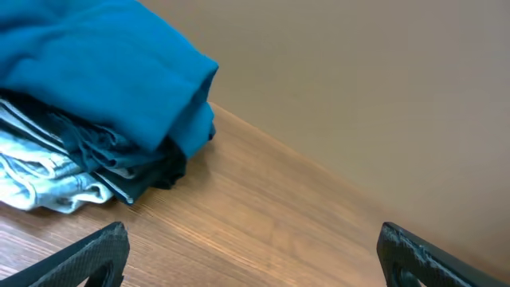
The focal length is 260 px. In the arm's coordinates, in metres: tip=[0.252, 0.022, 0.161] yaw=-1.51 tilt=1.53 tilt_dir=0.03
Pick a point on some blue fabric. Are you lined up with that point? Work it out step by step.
Blue fabric: at (96, 57)
Spot straight below the gripper: below the picture
Gap right in the picture ≈ -0.151 m
Gap up in the picture ≈ 0.200 m
Picture right, in the arm's axes = (cos(yaw), sin(yaw)) = (cos(-1.51), sin(-1.51)) = (0.061, -0.998)
Picture up, in the arm's axes = (-sin(yaw), cos(yaw)) = (0.998, 0.061)
Move = gap right × picture right + gap up × picture up = -0.151 × (0.061, -0.998) + 0.200 × (0.998, 0.061) = (0.190, 0.163) m
Target = tip + move = (0.252, 0.022) + (0.190, 0.163) = (0.442, 0.185) m
Length of the move = √(0.190² + 0.163²) = 0.250 m
Lined up (within 0.02 m)? 0.250 ≥ 0.02, so no
